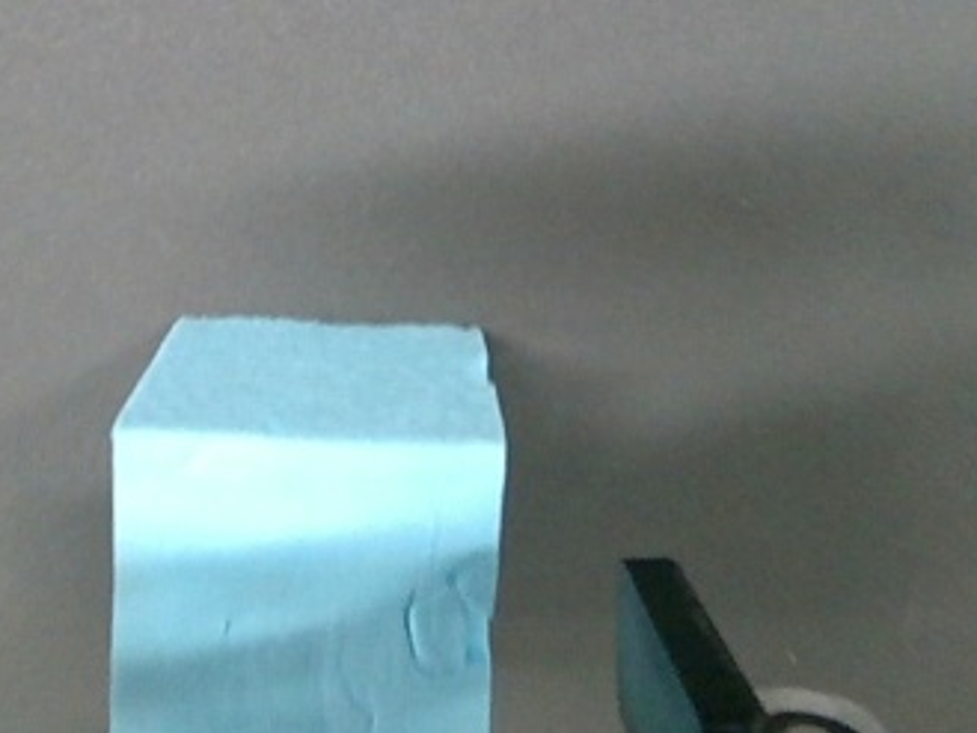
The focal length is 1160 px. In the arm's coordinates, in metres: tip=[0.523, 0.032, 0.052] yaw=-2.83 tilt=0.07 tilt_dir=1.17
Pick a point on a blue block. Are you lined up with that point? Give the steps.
Blue block: at (313, 571)
Where the gripper would land: (287, 637)
Offset right in the picture ≈ 0.005 m
Offset up in the picture ≈ 0.011 m
Picture right, in the arm's axes = (cos(yaw), sin(yaw)) = (cos(-2.83), sin(-2.83)) = (-0.952, -0.307)
Picture up, in the arm's axes = (-sin(yaw), cos(yaw)) = (0.307, -0.952)
Move = offset right × picture right + offset up × picture up = 0.005 × (-0.952, -0.307) + 0.011 × (0.307, -0.952) = (-0.001, -0.012) m
Target = tip + move = (0.523, 0.032) + (-0.001, -0.012) = (0.522, 0.020) m
Distance to move = √((-0.001)² + (-0.012)²) = 0.012 m
Lined up (within 0.02 m)? 0.012 < 0.02, so yes
